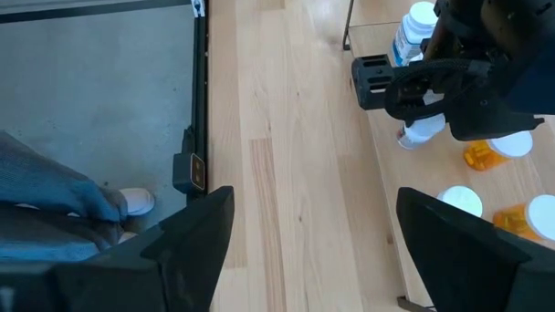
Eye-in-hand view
Prompt: Distance and direction, both horizontal and vertical, from the gripper's aim to the white cap at (550, 215)?
Response: right 9.8 inches, down 4.4 inches

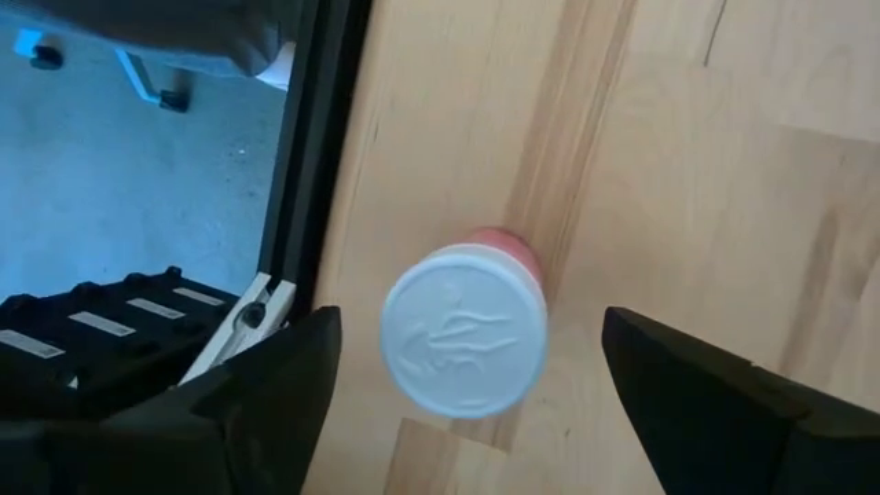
Prompt: Distance and direction, both horizontal and vertical, from the gripper's aim to the white cap?
Response: left 0.2 inches, up 0.3 inches

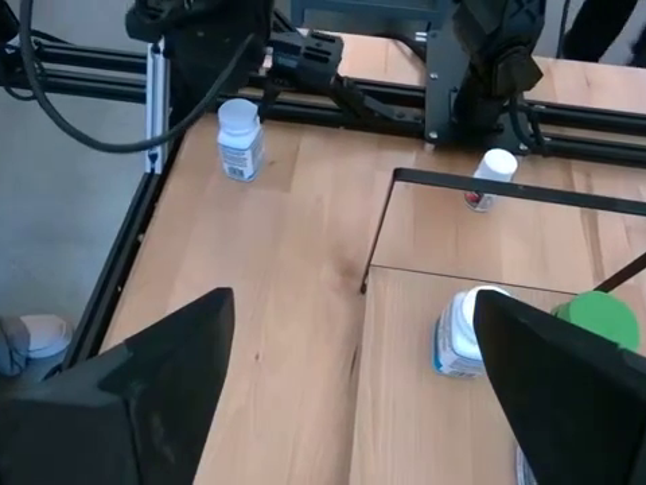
Prompt: Distance and direction, both horizontal and vertical, from the gripper's aim to the white-capped bottle at (240, 130)?
Response: left 3.4 inches, up 0.2 inches

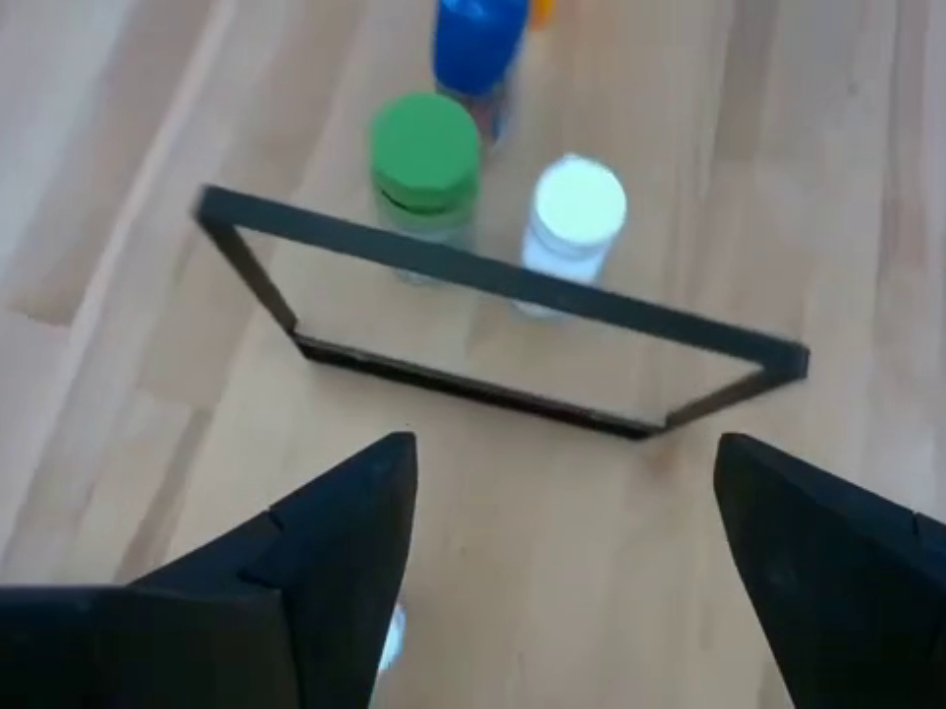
Prompt: Distance and direction, both horizontal and vertical, from the gripper's aim to the blue-capped bottle at (458, 60)?
Response: left 1.3 inches, up 3.3 inches

